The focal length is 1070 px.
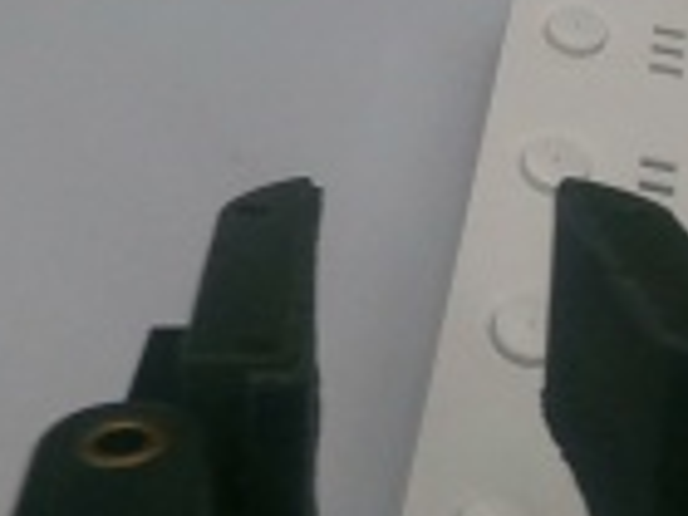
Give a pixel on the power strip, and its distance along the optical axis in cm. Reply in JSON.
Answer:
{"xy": [651, 105], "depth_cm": 24.7}

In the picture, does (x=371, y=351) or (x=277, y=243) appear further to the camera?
(x=371, y=351)

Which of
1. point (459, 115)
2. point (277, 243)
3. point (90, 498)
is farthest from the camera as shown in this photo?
point (459, 115)

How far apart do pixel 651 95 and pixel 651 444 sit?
0.609 ft

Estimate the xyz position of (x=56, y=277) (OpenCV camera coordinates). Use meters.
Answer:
(-0.067, 0.004, 0.249)

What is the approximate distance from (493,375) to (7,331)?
0.110 meters

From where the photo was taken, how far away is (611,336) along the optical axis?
0.279 ft

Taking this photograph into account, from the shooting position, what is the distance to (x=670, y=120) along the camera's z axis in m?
0.244

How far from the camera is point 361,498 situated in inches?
8.83

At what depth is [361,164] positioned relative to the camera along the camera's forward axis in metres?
0.273

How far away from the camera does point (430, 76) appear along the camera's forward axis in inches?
11.52

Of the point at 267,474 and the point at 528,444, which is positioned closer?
the point at 267,474

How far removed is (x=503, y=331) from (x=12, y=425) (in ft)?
0.345

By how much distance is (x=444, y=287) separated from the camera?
0.834ft

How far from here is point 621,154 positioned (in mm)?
238

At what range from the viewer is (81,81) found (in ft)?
0.928

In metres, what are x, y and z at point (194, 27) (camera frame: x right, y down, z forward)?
(-0.042, -0.065, 0.297)

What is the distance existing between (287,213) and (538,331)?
118 mm
